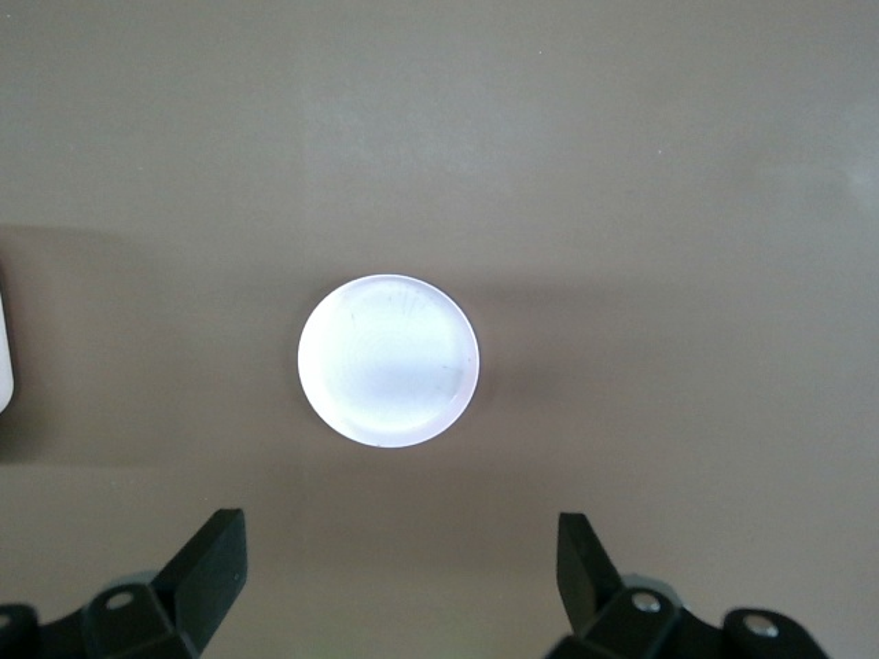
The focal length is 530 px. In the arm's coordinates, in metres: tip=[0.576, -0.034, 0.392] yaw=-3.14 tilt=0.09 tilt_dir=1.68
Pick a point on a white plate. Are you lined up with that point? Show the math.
White plate: at (389, 350)
Spot straight below the gripper: (424, 311)
Gap right in the image: about -0.038 m
Gap up in the image: about -0.041 m
Image right, in the arm's axes = (cos(yaw), sin(yaw)) = (cos(-3.14), sin(-3.14)) = (-1.000, -0.002)
Image up, in the arm's axes = (-sin(yaw), cos(yaw)) = (0.002, -1.000)
Move = gap right * image right + gap up * image up = -0.038 * (-1.000, -0.002) + (-0.041) * (0.002, -1.000) = (0.038, 0.041) m
Goal = tip + move = (0.576, -0.034) + (0.038, 0.041) = (0.614, 0.007) m
Distance to move = sqrt(0.038^2 + 0.041^2) = 0.056 m
Lined up (within 0.02 m)? 0.056 >= 0.02, so no
